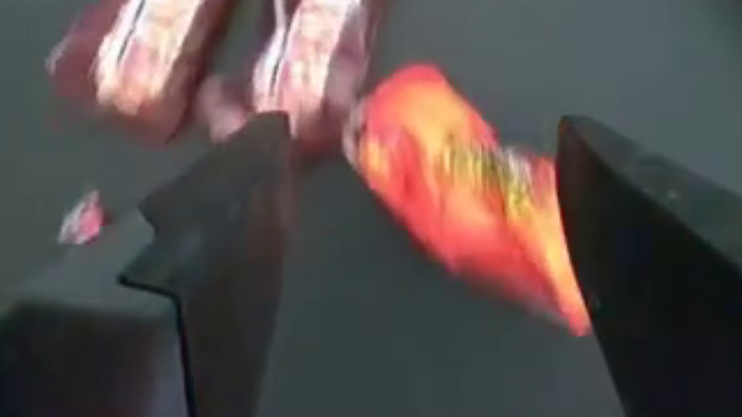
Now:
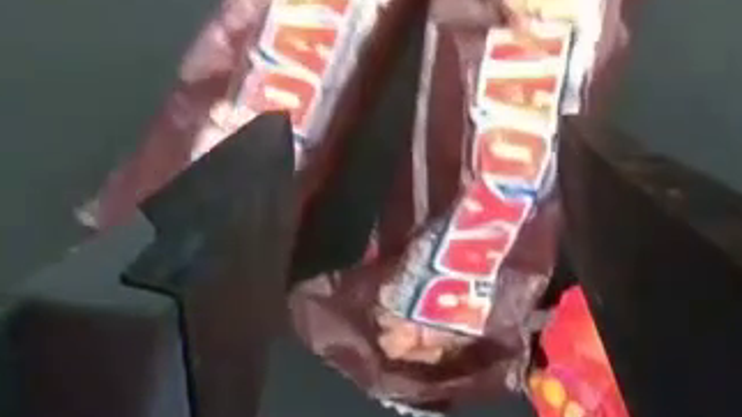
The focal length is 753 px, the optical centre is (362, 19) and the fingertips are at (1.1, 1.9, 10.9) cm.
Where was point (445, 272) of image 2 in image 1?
[293, 52]
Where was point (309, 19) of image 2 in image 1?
out of view
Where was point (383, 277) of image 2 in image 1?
[256, 59]
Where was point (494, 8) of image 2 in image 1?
out of view
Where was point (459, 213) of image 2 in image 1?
[301, 16]
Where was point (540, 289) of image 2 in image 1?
[360, 79]
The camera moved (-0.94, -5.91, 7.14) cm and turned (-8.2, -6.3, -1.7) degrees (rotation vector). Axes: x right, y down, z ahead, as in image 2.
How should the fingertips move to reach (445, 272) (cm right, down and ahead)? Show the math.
Same point in image 1: (293, 52)
Lens distortion: small
With the camera's turn undone = (293, 52) rotated by (8.2, 6.3, 1.7) degrees = (377, -57)
Parallax in y = -57 - 272 = -329 px
Pixels from centre = -57 - 19 = -76 px
Depth = (focal length * move down - pixels from centre * move ahead) / parallax = (753 * (-5.91) - (-76) * 7.14) / (-329) = (-4450.23 - (-542.64)) / (-329) = -3907.59 / (-329) = 11.9 cm
Right of the camera = (x - centre x) * depth / focal length = (445 - 362) * 11.9 / 753 = 1.3 cm
Down from the camera = (y - centre y) * depth / focal length = (272 - 19) * 11.9 / 753 = 4.0 cm
From the fingertips = (right, down, depth) - fingertips = (1.3, 4.0, 11.9) - (1.1, 1.9, 10.9) = (0.2, 2.1, 1.0) cm
Between the fingers? no
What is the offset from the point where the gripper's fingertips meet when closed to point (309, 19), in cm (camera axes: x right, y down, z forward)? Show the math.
Same point in image 1: out of view, so can't triangulate
Depth ~ 12.7 cm
Right of the camera = (x - centre x) * depth / focal length = (309 - 362) * 12.7 / 753 = -0.9 cm
Down from the camera = (y - centre y) * depth / focal length = (19 - 19) * 12.7 / 753 = 0.0 cm
From the fingertips = (right, down, depth) - fingertips = (-0.9, 0.0, 12.7) - (1.1, 1.9, 10.9) = (-2.0, -1.9, 1.8) cm
Between the fingers? no
